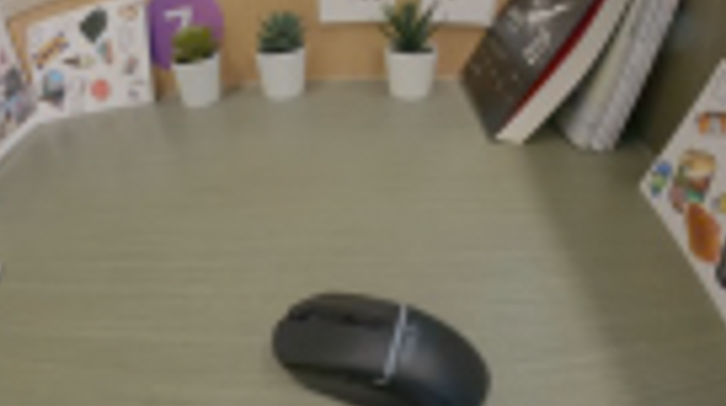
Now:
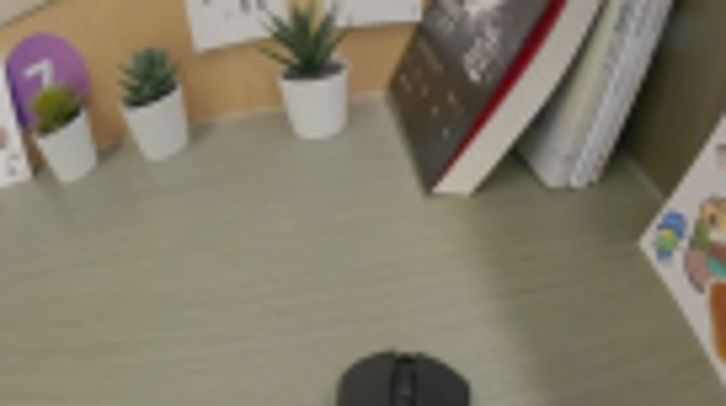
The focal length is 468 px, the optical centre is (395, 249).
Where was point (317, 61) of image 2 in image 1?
[415, 42]
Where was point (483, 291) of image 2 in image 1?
[528, 195]
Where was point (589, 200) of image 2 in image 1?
[606, 160]
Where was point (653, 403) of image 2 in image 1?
[643, 271]
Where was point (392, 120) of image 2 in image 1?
[464, 95]
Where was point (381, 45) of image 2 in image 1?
[461, 40]
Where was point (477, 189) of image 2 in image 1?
[526, 140]
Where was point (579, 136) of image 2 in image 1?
[600, 110]
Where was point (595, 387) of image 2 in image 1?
[602, 254]
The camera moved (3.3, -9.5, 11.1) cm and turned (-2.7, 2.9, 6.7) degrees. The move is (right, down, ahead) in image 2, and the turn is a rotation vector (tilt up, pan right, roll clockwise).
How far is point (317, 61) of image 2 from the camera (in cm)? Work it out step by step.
In image 1: (415, 42)
Lens distortion: too large to triangulate
Depth ≈ 35.0 cm
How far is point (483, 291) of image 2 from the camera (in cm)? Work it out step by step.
In image 1: (528, 195)
Lens distortion: small
Without the rotation = (528, 195) rotated by (2.7, -2.9, -6.7) degrees = (495, 160)
Disparity in y = 160 − 291 = -131 px
Pixels from centre = 160 − 249 = -89 px
Depth = (focal length × move down − pixels from centre × move ahead) ÷ disparity = (468 × (-9.5) − (-89) × 11.1) ÷ (-131) = (-4446 − (-987.9)) ÷ (-131) = -3458.1 ÷ (-131) = 26.4 cm
